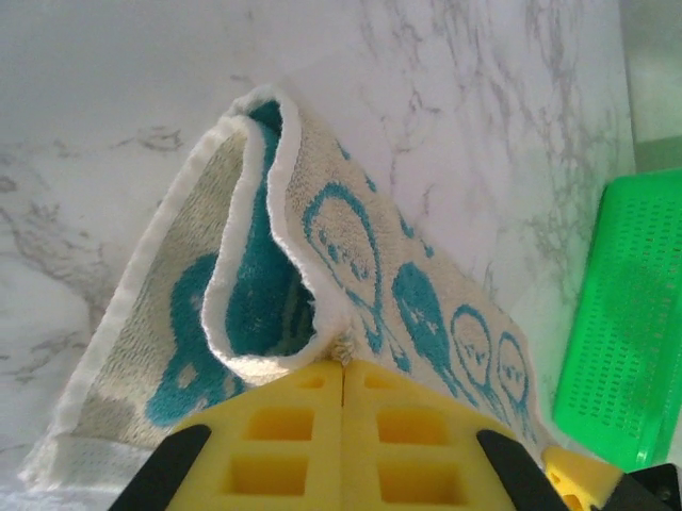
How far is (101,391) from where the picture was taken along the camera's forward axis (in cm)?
12.6

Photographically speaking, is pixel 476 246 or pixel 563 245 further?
pixel 563 245

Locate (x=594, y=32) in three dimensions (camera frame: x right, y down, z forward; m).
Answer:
(0.237, -0.206, 0.384)

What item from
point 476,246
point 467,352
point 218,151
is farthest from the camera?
point 476,246

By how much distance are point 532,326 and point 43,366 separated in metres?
0.385

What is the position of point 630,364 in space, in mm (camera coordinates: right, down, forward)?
(298, 114, 424)

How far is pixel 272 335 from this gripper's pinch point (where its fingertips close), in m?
0.030

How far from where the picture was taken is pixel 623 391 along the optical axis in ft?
1.388

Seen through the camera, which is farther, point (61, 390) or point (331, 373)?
point (61, 390)

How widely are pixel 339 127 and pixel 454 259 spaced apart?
0.426 ft

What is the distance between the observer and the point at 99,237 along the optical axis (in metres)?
0.126

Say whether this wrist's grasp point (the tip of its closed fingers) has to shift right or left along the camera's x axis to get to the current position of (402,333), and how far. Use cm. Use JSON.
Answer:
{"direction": "right", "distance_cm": 2.5}

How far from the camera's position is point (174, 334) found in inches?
5.36

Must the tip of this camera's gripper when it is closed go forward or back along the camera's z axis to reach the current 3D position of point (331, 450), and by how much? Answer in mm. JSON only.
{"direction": "back", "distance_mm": 35}

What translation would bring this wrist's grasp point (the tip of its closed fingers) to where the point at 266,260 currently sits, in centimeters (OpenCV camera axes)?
(-2.1, -2.8, 2.2)

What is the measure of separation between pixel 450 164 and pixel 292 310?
0.170 m

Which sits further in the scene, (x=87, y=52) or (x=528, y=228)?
(x=528, y=228)

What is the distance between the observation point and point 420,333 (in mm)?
189

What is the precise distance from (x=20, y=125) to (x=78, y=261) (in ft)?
0.130

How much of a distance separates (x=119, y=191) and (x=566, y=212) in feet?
1.326

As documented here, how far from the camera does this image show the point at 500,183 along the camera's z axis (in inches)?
11.88

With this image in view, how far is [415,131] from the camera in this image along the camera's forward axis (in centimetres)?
22.4

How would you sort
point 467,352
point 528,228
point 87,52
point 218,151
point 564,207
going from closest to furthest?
point 87,52 → point 218,151 → point 467,352 → point 528,228 → point 564,207

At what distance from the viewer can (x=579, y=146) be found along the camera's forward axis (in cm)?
40.4

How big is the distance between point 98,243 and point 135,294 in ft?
0.063

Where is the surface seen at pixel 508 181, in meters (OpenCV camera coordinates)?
(0.126, -0.054, 0.311)

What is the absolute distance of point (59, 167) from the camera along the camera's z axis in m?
0.116
